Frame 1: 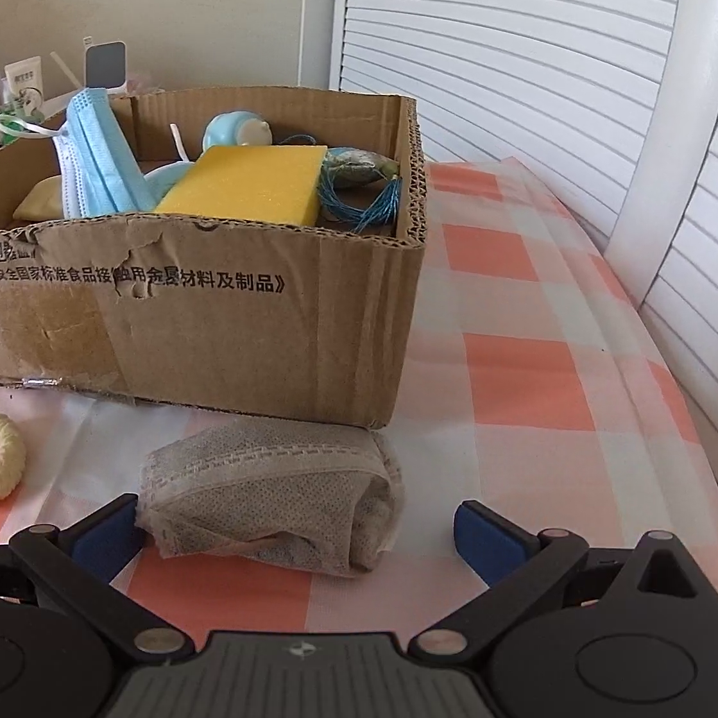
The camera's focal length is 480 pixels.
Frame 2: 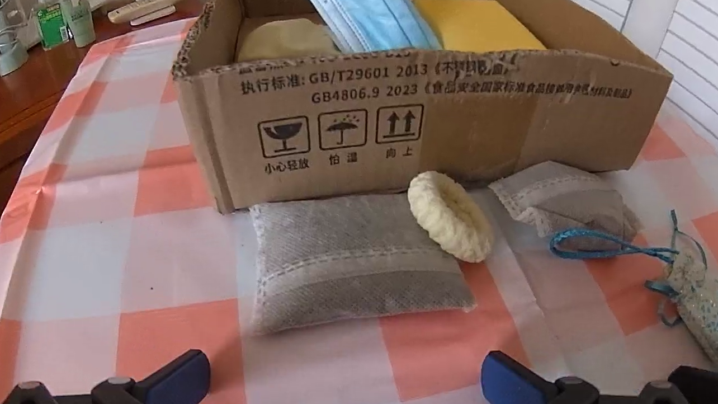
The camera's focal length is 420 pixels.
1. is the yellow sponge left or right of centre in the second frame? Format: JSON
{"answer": "right"}
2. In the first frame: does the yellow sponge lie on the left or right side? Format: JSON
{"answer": "left"}
